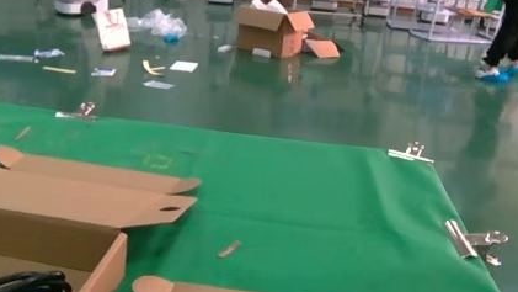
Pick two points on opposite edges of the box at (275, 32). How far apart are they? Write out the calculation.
True span ≈ 60.8 cm
Opposite edges: (238, 28), (302, 35)
Span in pixels = √((302 - 238)² + (35 - 28)²) = 64 px
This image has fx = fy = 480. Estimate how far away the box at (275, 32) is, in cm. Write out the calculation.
Distance = focal length × true span / span in pixels = 480 × 60.8 / 64 = 456.0 cm
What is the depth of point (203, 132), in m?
0.867
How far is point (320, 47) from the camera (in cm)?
475.1
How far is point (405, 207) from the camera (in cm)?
67.7
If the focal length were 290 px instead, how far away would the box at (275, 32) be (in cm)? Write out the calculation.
Distance = focal length × true span / span in pixels = 290 × 60.8 / 64 = 275.5 cm
